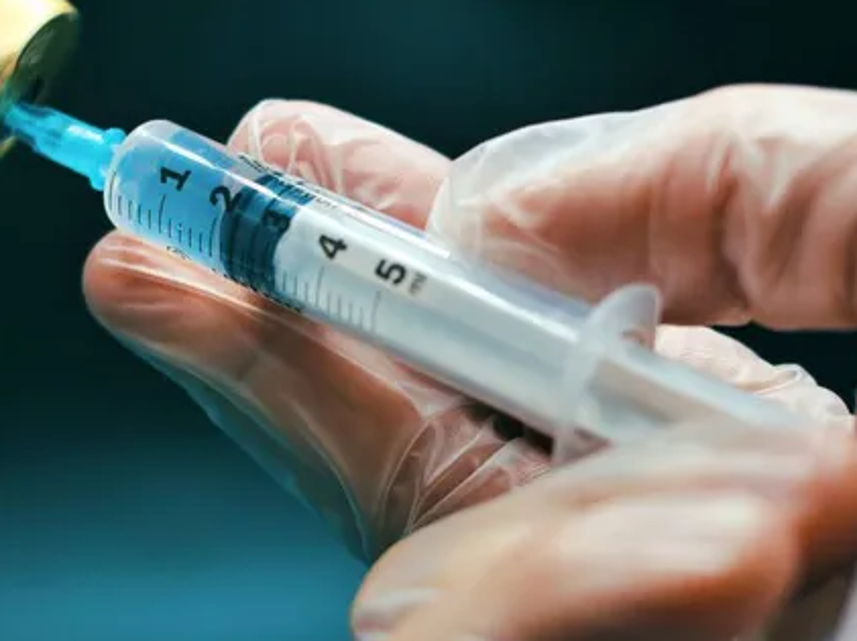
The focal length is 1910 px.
Q: How much distance separates the camera from the syringe tip? A rough figure will do.
A: ~25 centimeters
